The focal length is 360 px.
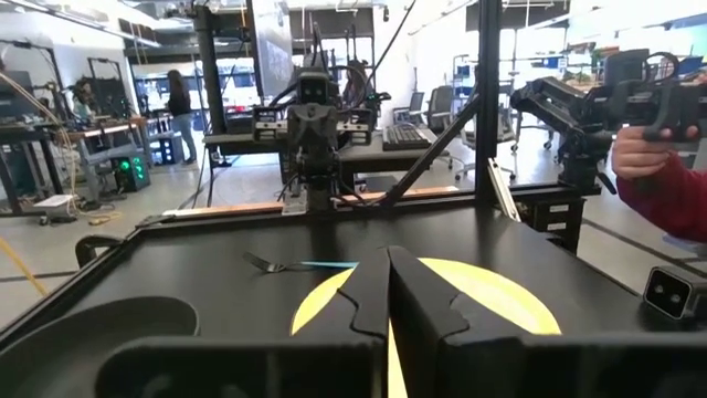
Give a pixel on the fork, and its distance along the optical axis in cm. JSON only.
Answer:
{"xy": [296, 265], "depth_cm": 54.9}

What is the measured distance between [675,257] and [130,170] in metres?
4.855

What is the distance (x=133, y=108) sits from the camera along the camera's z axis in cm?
445.1

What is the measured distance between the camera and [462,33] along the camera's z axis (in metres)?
4.189

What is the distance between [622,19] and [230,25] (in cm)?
457.6

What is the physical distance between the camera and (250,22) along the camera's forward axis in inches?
39.91

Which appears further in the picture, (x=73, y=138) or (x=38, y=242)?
(x=73, y=138)

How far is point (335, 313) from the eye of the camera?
0.065 m

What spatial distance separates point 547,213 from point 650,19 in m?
4.365

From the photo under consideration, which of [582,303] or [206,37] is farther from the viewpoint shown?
[206,37]

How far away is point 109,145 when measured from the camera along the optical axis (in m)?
4.041

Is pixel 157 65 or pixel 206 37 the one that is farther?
pixel 157 65

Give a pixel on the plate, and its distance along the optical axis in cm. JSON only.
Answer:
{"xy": [497, 292], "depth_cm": 41.4}

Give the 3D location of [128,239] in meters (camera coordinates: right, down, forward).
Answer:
(-0.421, 0.069, 0.656)

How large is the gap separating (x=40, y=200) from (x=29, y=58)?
1463 millimetres

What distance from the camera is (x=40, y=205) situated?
131.42 inches

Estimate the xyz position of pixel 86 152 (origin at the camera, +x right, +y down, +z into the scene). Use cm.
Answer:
(-274.2, -51.0, 359.8)

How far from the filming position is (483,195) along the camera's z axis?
0.766 m

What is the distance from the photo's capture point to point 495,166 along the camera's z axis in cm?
74.8
